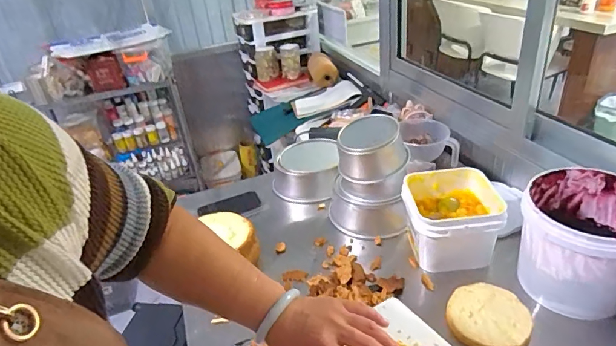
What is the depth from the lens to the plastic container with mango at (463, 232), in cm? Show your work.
Edge pixels: (407, 219), (507, 219)
Physical size across the line of sight ≈ 20.3 cm
Size in the image = 507 - 407 = 100 px
Focal length ≈ 420 px
Depth = focal length * physical size / size in the image = 420 * 20.3 / 100 = 85.3 cm
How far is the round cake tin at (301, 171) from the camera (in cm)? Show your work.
Edge pixels: (273, 171), (338, 171)
Physical size across the line of sight ≈ 17.4 cm
Size in the image = 338 - 273 = 65 px
Depth = focal length * physical size / size in the image = 420 * 17.4 / 65 = 112.4 cm
